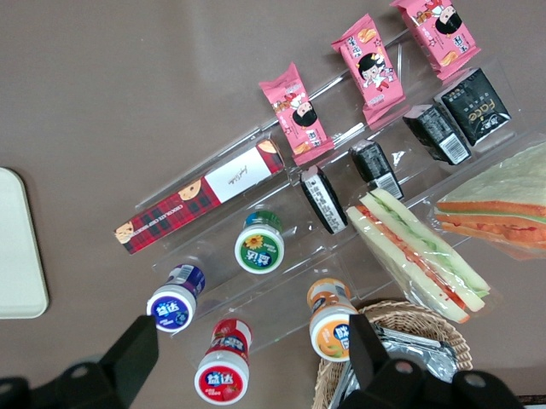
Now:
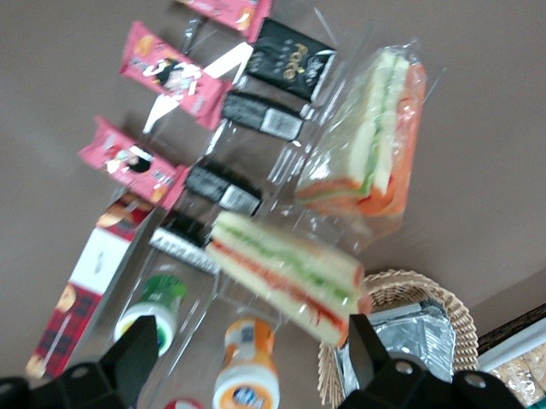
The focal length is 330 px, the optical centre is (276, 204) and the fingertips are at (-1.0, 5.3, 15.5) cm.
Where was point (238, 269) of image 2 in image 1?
[379, 236]
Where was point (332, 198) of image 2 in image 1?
[495, 217]
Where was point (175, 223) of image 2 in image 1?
[325, 178]
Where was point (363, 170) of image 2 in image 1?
out of view
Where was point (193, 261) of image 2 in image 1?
[325, 213]
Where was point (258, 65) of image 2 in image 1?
[455, 98]
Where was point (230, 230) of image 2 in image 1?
[383, 204]
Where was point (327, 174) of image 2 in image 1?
[506, 196]
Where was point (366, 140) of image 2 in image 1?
out of view
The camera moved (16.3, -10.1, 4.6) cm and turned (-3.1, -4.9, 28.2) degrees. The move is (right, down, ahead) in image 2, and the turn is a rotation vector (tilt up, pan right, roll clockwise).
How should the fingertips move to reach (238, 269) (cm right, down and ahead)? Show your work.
Match in image 1: (379, 236)
Lens distortion: small
Without the rotation = (379, 236) rotated by (3.1, 4.9, -28.2) degrees = (409, 158)
Disparity in x = 409 − 238 = 171 px
Pixels from centre = 409 − 276 = 133 px
Depth = (focal length × move right − pixels from centre × move ahead) / disparity = (330 × 16.3 − 133 × 4.6) / 171 = (5379 − 611.8) / 171 = 4767.2 / 171 = 27.9 cm
Right of the camera = (x − centre x) × depth / focal length = (238 − 276) × 27.9 / 330 = -3.2 cm
Down from the camera = (y − centre y) × depth / focal length = (269 − 204) × 27.9 / 330 = 5.5 cm
Offset = (right, down, depth) − fingertips = (-3.2, 5.5, 27.9) − (-1.0, 5.3, 15.5) = (-2.2, 0.2, 12.4) cm
Would the fingertips close on that exact spot? no
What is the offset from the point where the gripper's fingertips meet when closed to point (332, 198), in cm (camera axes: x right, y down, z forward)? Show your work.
Match in image 1: (495, 217)
Lens distortion: small
Without the rotation = (495, 217) rotated by (3.1, 4.9, -28.2) degrees = (513, 80)
Disparity in x = 513 − 332 = 181 px
Pixels from centre = 513 − 276 = 237 px
Depth = (focal length × move right − pixels from centre × move ahead) / disparity = (330 × 16.3 − 237 × 4.6) / 181 = (5379 − 1090.2) / 181 = 4288.8 / 181 = 23.7 cm
Right of the camera = (x − centre x) × depth / focal length = (332 − 276) × 23.7 / 330 = 4.0 cm
Down from the camera = (y − centre y) × depth / focal length = (198 − 204) × 23.7 / 330 = -0.4 cm
Offset = (right, down, depth) − fingertips = (4.0, -0.4, 23.7) − (-1.0, 5.3, 15.5) = (5.0, -5.7, 8.2) cm
Would the fingertips close on that exact spot? no
